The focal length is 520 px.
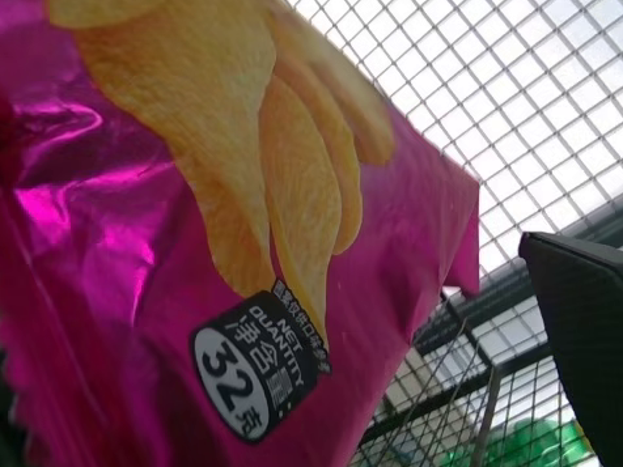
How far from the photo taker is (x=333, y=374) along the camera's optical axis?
83mm

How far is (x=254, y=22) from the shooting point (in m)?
0.095

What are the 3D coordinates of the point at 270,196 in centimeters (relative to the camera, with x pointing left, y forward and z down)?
(0.7, 8.5, -0.6)

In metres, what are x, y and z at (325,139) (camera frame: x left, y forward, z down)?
(-0.003, 0.104, -0.019)

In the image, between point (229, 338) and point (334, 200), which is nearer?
point (229, 338)

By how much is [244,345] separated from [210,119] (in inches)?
1.36

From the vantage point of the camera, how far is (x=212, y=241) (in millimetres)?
69

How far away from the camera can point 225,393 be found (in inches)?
2.54

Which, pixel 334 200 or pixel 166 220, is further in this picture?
pixel 334 200

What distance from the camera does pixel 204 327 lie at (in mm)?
65

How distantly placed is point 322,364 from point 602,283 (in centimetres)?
4.3

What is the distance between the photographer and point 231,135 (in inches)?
3.19

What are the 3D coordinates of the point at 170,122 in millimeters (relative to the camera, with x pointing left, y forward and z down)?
(20, 72, -16)

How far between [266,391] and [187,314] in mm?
16

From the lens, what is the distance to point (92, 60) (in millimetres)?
69

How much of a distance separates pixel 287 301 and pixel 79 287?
0.030 meters

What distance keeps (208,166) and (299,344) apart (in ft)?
0.096

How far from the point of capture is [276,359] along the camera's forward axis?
72 millimetres

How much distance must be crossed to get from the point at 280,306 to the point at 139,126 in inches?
1.27

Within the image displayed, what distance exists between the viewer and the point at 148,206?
65 millimetres

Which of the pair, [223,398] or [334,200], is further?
[334,200]
